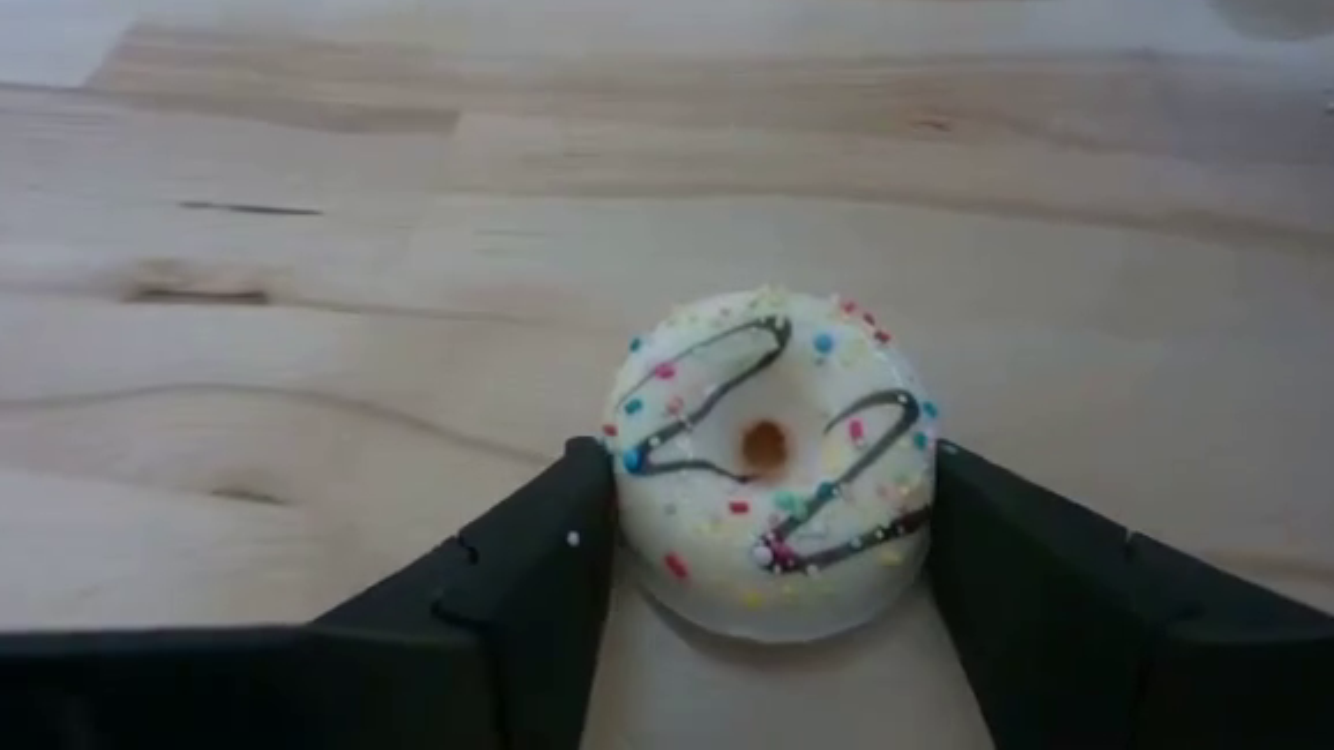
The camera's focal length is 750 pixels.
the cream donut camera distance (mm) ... 100
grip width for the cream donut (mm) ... 40
